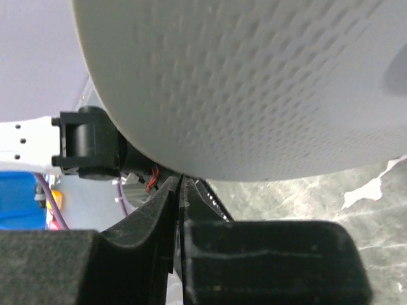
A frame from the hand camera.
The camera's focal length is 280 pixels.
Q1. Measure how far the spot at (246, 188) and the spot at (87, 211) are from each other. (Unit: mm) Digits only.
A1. 391

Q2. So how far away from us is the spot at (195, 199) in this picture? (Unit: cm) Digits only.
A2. 10.8

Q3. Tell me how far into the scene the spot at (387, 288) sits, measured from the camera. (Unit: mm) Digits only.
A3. 231

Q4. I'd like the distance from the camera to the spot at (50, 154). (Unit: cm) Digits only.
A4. 30.2

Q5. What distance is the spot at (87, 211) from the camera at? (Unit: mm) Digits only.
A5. 569

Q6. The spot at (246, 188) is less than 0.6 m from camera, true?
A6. Yes

